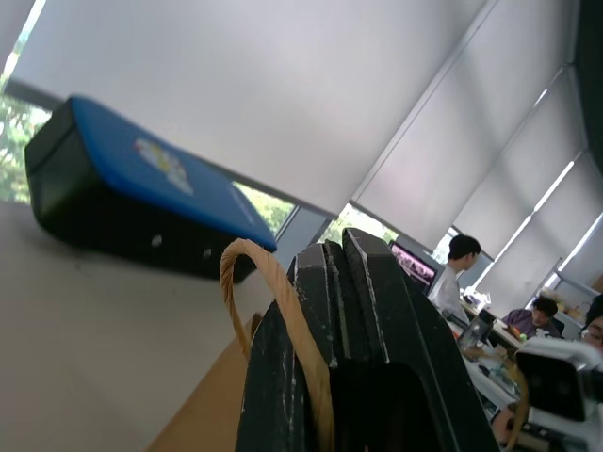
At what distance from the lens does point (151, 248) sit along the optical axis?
0.479m

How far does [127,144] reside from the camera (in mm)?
459

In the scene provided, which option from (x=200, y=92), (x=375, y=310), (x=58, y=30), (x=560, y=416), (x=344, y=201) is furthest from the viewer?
(x=344, y=201)

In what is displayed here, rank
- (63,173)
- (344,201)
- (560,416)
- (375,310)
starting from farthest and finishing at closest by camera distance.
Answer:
(344,201)
(63,173)
(560,416)
(375,310)

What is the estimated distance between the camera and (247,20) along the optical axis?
835 mm

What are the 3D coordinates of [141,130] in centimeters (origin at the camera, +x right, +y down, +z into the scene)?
(-22.9, -13.7, 52.8)

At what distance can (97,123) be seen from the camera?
437 millimetres

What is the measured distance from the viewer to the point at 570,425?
0.226 meters

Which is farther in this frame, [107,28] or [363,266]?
[107,28]

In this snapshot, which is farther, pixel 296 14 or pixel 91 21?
pixel 296 14

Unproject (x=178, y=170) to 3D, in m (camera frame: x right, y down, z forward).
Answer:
(-0.178, -0.080, 0.533)

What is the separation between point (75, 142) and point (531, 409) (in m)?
0.481

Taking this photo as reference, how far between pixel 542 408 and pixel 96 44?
79.1 centimetres

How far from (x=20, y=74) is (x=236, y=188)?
0.388 metres

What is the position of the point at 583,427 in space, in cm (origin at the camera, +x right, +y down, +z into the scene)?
(17.0, 12.2, 22.3)

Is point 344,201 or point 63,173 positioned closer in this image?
point 63,173

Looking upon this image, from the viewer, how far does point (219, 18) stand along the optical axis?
782 millimetres

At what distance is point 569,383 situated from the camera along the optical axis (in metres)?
0.227

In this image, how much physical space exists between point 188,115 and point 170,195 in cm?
48.2

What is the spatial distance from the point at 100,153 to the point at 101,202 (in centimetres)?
5.2

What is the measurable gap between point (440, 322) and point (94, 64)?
782 millimetres

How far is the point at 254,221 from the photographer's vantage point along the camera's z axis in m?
0.642

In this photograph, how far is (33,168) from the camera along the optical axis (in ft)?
1.422
